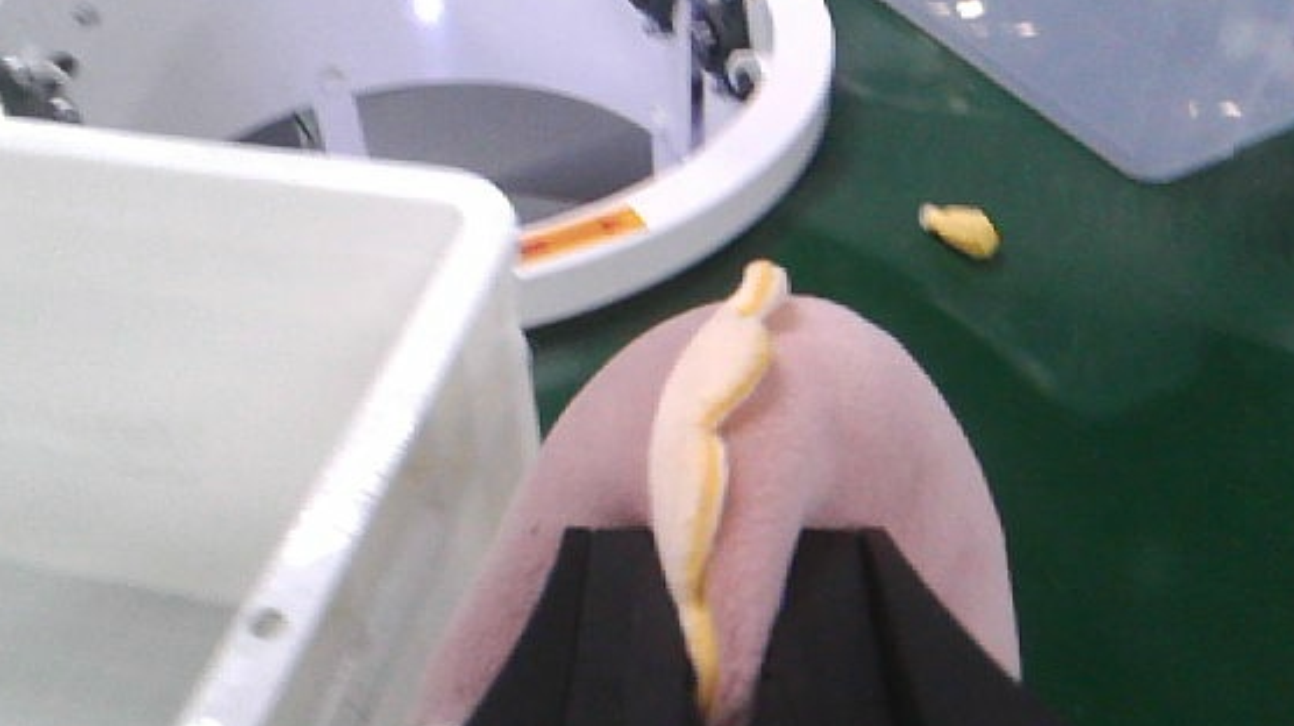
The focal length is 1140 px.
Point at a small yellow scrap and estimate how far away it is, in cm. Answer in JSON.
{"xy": [957, 229], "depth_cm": 65.7}
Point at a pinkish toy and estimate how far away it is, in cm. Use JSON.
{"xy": [852, 429], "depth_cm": 12.8}
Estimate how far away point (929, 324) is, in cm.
61.7
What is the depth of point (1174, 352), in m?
0.600
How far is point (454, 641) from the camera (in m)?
0.135
